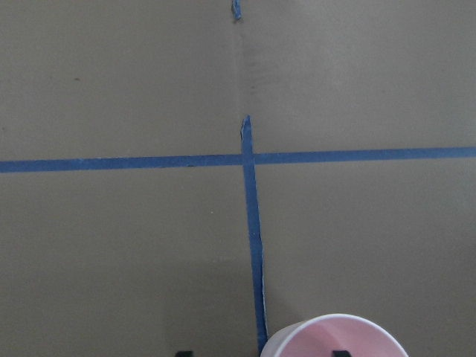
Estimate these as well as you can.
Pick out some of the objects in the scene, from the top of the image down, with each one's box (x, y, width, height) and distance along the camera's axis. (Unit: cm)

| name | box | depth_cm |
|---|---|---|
| blue tape | [242, 116, 26, 238] | 26.8 |
| blue tape | [254, 147, 222, 17] | 30.8 |
| blue tape | [0, 155, 242, 18] | 28.6 |

